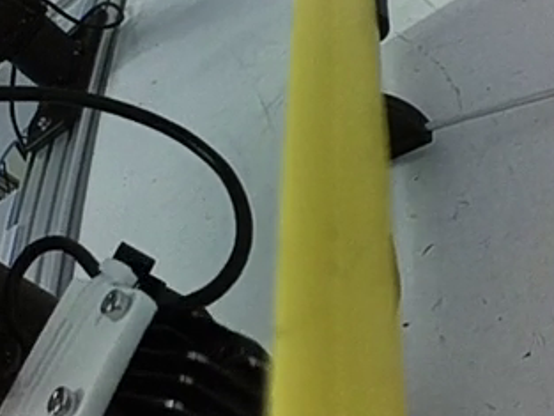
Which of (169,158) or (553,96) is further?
(169,158)

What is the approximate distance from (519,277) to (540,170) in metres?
0.051

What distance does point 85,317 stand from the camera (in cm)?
17.4

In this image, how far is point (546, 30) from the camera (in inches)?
11.25

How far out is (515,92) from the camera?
0.280 metres

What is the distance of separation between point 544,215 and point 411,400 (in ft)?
0.311

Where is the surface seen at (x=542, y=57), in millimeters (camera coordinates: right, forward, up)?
(133, 279, 74)

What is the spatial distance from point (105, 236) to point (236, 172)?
0.125 meters

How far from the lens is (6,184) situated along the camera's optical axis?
1.906 ft

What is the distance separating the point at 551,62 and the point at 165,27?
402 mm

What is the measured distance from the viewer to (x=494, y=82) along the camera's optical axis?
292 mm

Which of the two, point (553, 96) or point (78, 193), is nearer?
point (553, 96)

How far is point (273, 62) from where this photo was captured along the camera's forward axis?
1.389 feet

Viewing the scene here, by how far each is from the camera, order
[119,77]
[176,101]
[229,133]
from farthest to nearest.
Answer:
[119,77] → [176,101] → [229,133]

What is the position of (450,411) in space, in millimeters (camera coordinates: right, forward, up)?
(66, 222, -80)

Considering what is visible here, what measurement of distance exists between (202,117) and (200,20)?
0.139 metres

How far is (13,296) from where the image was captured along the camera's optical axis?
18.9cm

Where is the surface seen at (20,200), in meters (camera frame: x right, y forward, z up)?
(-0.240, 0.538, 0.003)

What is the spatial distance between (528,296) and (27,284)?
0.187 metres

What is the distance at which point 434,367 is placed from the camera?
0.237 meters

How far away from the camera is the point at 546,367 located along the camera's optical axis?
20.8 centimetres

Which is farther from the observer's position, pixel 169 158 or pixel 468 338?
pixel 169 158

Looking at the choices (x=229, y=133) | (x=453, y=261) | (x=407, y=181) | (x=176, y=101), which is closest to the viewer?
(x=453, y=261)
